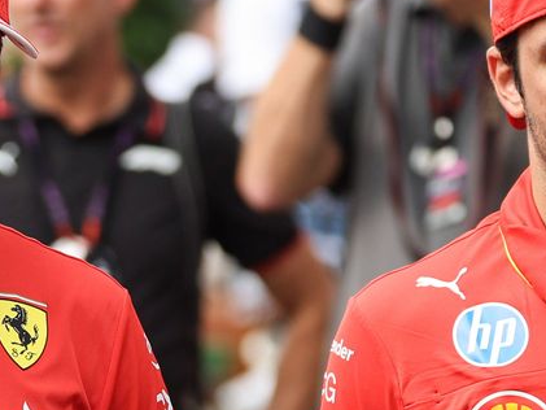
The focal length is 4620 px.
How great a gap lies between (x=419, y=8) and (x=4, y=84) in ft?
4.52

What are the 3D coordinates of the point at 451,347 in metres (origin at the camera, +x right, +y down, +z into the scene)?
(0.31, 0.24, 7.89)

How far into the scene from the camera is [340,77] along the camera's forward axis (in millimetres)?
11362

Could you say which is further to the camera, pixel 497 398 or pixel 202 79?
pixel 202 79

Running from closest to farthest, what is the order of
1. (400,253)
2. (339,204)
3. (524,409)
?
(524,409) < (400,253) < (339,204)

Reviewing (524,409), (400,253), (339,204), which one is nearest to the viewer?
(524,409)

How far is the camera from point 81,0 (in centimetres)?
1171

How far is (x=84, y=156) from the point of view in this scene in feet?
37.7

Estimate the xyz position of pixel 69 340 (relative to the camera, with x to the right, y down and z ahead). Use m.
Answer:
(-0.35, 0.23, 7.95)

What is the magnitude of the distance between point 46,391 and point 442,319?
2.32 ft

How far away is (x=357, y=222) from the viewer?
36.6 ft

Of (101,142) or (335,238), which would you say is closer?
(101,142)

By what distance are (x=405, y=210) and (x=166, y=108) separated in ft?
3.38

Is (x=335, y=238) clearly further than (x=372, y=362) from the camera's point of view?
Yes

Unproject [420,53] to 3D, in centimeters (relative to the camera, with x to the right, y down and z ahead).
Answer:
(35, -36, 1110)

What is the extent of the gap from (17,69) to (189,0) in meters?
18.7

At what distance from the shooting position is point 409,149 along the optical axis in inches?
434

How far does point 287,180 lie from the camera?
11.2 m

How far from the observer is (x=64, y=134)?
1155 cm

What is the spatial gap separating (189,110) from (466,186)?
1251mm

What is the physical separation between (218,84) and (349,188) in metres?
9.43

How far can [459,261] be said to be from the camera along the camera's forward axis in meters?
8.16

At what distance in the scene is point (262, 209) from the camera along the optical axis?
1161cm
